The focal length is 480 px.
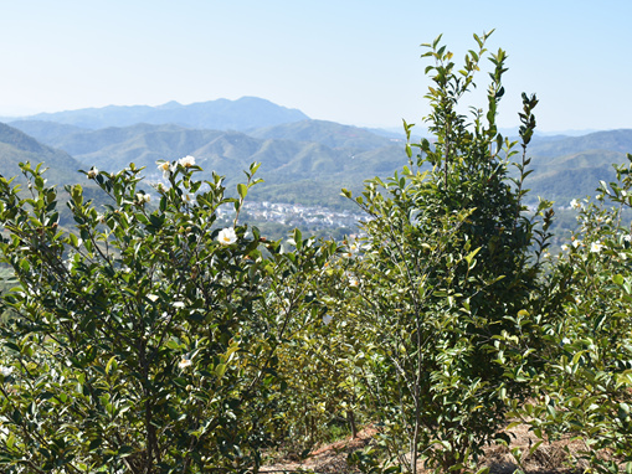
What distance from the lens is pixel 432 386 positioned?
333 centimetres

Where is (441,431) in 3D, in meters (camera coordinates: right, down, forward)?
(0.92, 1.43, 3.50)

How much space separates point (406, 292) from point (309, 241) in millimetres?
931

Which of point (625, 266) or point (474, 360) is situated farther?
point (474, 360)

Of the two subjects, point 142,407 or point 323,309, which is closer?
point 142,407

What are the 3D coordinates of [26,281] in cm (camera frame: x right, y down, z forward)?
(-139, 21, 226)

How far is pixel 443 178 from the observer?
145 inches

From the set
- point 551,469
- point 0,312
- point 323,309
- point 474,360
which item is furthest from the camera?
point 551,469

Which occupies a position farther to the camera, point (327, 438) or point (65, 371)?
point (327, 438)

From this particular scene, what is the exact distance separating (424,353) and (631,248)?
56.9 inches

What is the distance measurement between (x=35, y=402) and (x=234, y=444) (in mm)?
924

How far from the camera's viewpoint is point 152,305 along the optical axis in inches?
92.2

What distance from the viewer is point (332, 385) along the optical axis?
14.4 ft

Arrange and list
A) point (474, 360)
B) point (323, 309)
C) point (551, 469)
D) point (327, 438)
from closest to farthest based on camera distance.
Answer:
1. point (323, 309)
2. point (474, 360)
3. point (551, 469)
4. point (327, 438)

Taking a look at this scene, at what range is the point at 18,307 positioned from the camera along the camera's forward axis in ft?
7.34

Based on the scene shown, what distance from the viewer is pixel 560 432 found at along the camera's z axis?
2259 millimetres

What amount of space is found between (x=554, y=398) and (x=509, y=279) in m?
1.39

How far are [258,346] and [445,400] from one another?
4.86 feet

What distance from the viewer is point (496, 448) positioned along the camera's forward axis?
4.65 m

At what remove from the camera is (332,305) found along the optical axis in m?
2.75

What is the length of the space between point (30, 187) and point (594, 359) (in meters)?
2.74

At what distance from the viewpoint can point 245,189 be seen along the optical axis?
2352 mm

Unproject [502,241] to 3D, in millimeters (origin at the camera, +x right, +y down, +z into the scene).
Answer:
(1322, 33, 3431)
